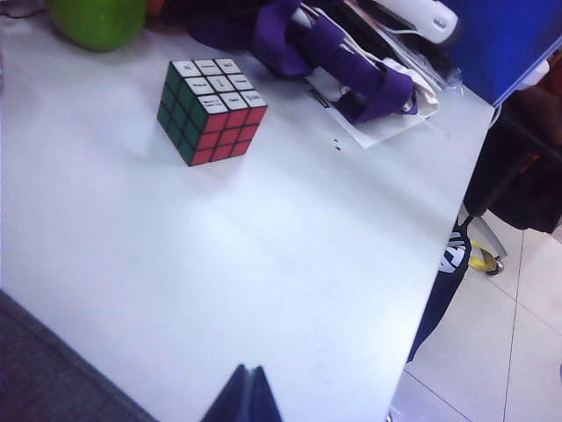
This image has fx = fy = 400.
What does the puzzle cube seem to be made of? The puzzle cube seems to be made of plastic.
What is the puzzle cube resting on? On the white table.
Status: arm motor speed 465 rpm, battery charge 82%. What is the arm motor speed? The arm motor speed is 465 rpm.
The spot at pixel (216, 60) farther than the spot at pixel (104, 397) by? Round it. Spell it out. Twelve centimetres
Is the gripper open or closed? The gripper looks closed, with its dark finger tips close together at the bottom of the photo.
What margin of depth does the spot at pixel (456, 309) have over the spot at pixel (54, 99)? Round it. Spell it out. One hundred twenty centimetres
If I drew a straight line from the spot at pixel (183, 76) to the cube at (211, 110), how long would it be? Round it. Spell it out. Three centimetres
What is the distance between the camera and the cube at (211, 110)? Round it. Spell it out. Twenty-eight centimetres
